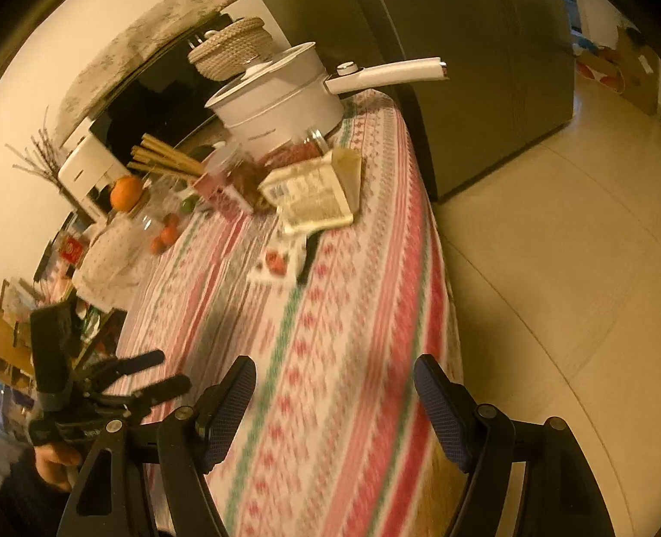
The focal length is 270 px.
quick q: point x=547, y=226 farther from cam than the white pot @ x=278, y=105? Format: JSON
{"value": true}
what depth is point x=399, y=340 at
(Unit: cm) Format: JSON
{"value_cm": 21.3}
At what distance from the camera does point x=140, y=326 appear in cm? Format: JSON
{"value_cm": 40.3}
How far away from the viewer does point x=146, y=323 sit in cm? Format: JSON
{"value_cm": 39.7}
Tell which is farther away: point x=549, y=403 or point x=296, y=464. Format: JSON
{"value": "point x=549, y=403"}
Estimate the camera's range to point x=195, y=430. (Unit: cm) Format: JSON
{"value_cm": 6.5}
